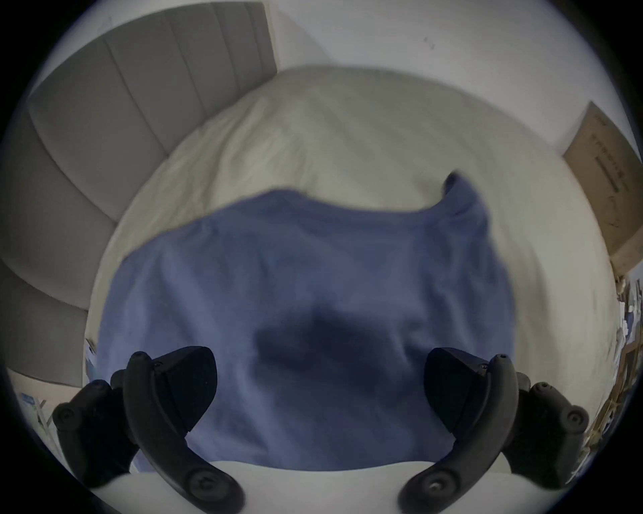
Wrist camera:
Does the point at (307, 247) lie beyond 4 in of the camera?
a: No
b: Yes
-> b
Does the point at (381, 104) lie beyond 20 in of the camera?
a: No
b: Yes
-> a
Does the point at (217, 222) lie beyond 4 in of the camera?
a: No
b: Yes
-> b
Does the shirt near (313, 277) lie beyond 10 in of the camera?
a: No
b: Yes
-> a
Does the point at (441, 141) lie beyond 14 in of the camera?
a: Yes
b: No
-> b
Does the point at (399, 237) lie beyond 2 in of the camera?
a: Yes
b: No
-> a
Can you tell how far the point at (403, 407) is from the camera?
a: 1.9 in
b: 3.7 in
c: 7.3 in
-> b
